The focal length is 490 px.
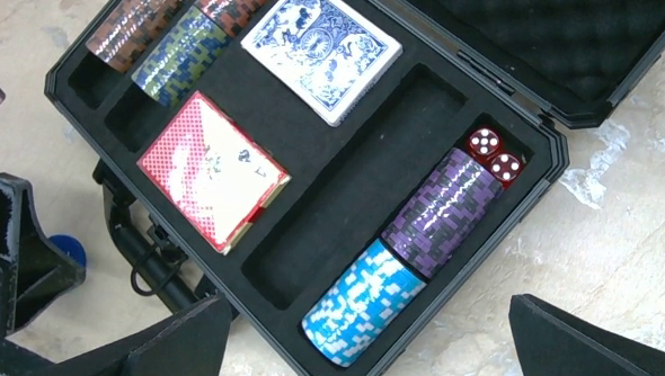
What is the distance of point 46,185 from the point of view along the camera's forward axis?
1.455 feet

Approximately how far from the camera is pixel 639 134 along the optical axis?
0.30 meters

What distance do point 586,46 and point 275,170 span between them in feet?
0.63

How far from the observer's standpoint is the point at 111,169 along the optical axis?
36.7 cm

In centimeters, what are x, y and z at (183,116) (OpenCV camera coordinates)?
(-9.9, -4.8, 33.7)

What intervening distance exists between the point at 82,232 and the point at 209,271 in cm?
16.4

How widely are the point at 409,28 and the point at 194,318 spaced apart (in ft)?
0.79

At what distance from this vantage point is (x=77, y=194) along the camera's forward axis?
0.43 metres

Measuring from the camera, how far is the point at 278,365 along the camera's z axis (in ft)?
1.16

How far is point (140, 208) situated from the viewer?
0.39 metres

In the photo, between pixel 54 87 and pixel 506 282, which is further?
pixel 54 87

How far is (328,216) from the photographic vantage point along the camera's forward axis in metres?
0.32

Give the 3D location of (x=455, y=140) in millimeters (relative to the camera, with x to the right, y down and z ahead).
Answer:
(74, -29, 286)

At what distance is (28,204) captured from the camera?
305 mm

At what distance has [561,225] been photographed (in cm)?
30.9

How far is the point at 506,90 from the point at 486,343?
0.16m

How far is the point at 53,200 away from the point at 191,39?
0.676 feet

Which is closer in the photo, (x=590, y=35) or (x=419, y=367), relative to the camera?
(x=590, y=35)

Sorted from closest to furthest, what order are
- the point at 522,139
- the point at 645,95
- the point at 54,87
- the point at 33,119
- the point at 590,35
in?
the point at 590,35
the point at 522,139
the point at 645,95
the point at 54,87
the point at 33,119

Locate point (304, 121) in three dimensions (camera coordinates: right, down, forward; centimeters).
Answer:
(-1.7, -4.3, 31.5)

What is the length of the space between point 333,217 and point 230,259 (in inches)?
2.75

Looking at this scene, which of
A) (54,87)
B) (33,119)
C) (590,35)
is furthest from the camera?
(33,119)

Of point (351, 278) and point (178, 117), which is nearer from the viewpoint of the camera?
point (351, 278)
